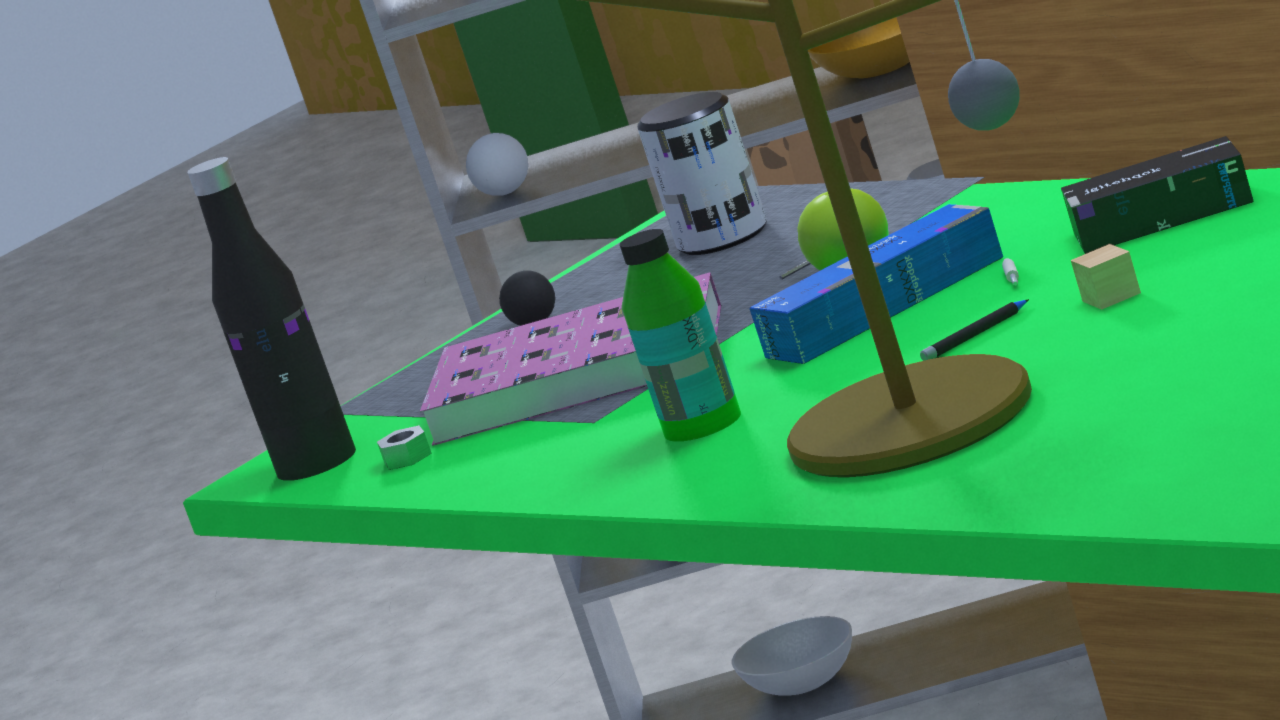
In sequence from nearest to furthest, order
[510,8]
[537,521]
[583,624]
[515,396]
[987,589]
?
[537,521] → [515,396] → [583,624] → [987,589] → [510,8]

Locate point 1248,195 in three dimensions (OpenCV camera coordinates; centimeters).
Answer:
(41.7, -11.3, 237.0)

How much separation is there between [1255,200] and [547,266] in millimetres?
3668

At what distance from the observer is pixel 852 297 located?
2.36m

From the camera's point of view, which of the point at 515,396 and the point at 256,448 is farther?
the point at 256,448

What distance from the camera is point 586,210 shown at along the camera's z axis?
19.827 ft

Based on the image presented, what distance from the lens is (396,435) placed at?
7.976 ft

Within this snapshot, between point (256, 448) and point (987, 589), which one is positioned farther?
point (256, 448)

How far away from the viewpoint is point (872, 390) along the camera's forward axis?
7.243 feet

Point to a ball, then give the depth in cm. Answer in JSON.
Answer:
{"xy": [527, 297], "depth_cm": 261.5}

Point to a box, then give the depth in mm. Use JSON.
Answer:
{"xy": [901, 273], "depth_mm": 2385}

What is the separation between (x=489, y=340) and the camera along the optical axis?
2.54m

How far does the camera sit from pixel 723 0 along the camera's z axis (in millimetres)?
2093

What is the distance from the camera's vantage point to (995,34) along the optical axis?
299.0 centimetres

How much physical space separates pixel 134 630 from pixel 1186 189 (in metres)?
2.77

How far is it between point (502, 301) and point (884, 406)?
528mm

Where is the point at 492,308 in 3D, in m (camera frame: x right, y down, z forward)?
(-0.160, -0.056, 3.760)

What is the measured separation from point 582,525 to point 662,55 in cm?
476.7

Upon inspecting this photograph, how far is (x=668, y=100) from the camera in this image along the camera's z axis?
6.89m
